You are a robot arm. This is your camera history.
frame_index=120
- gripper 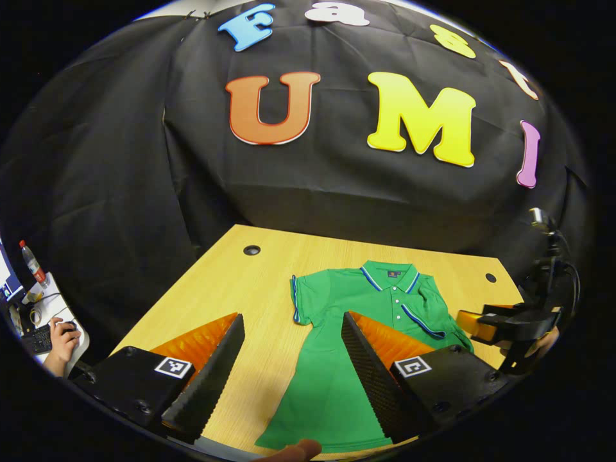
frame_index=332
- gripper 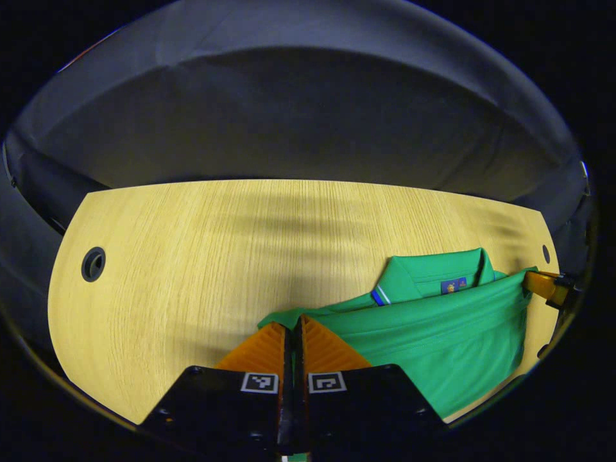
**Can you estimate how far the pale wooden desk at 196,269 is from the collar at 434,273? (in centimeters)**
28.6

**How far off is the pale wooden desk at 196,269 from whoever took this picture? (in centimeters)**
20.7

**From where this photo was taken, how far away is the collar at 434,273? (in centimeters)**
21.7

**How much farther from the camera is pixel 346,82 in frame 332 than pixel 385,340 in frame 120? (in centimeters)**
2.9

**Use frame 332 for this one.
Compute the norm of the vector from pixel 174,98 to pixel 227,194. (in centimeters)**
17.4

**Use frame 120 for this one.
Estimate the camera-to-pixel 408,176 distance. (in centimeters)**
53.8

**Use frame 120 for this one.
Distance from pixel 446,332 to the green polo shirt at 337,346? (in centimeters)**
26.4

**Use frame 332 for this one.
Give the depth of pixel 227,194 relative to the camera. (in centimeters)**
27.4

